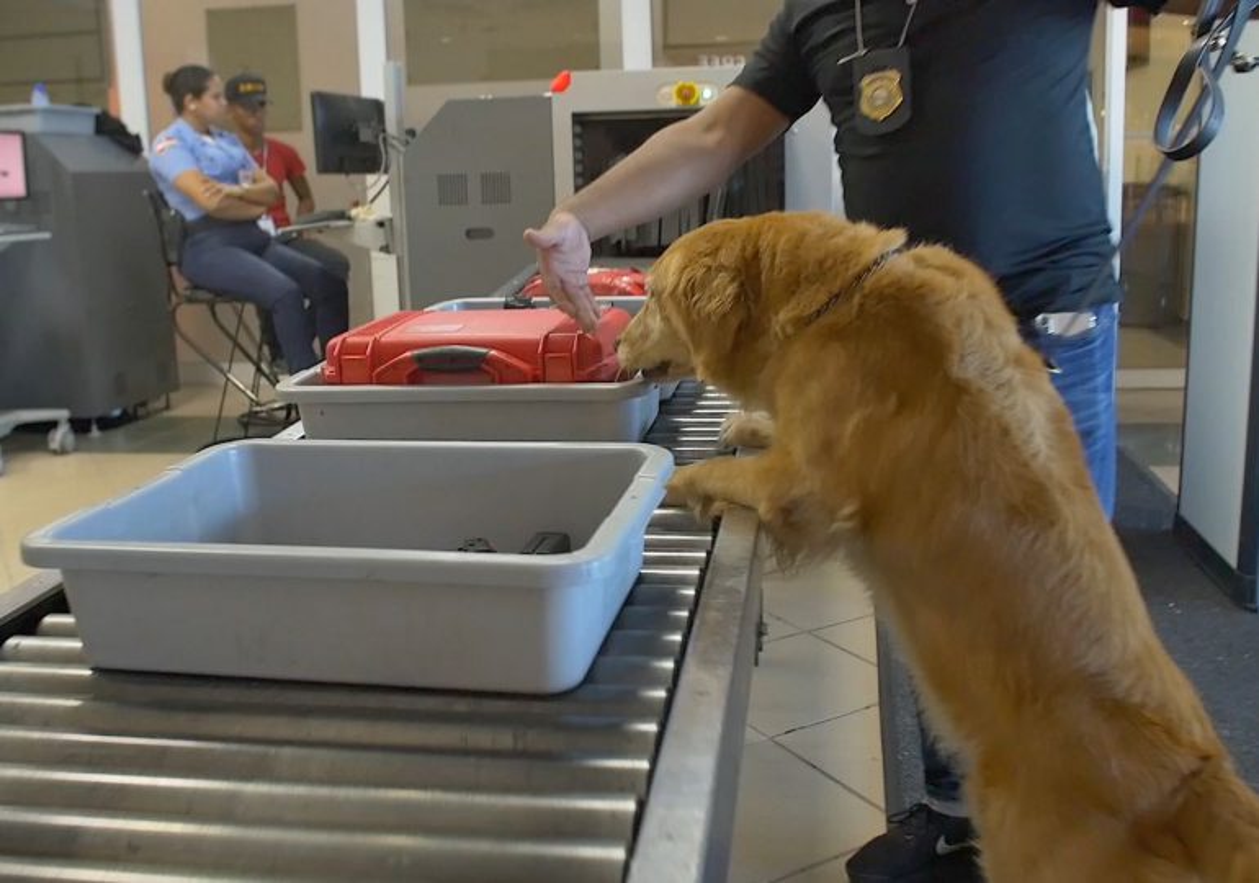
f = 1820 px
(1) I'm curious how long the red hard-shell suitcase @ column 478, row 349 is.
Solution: 0.41 meters
